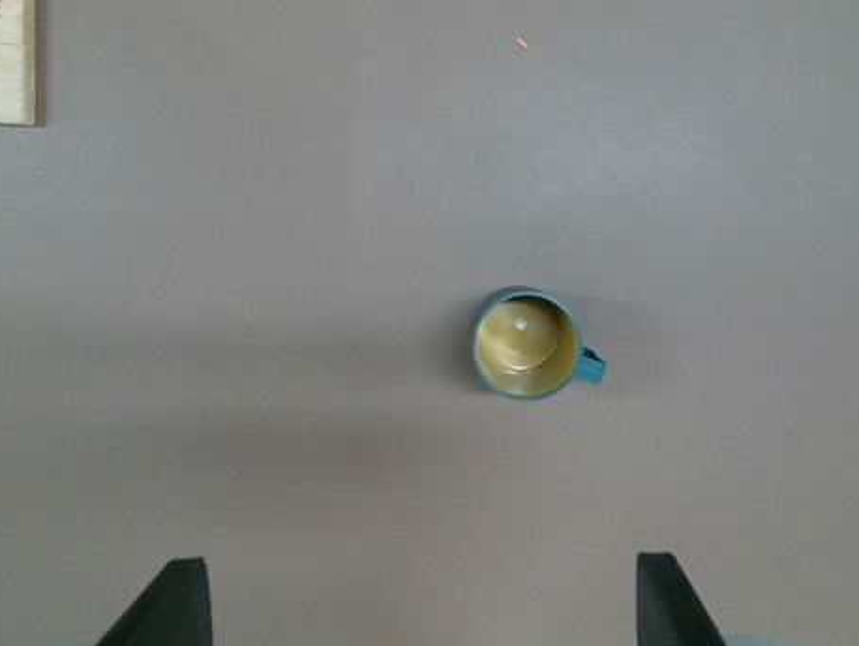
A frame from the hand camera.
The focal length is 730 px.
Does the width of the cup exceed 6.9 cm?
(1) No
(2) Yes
2
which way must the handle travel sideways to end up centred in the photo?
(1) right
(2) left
2
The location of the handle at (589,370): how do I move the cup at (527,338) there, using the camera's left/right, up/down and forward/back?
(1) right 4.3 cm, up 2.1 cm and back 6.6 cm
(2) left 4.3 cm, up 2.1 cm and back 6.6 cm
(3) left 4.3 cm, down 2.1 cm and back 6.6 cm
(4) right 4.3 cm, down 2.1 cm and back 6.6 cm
4
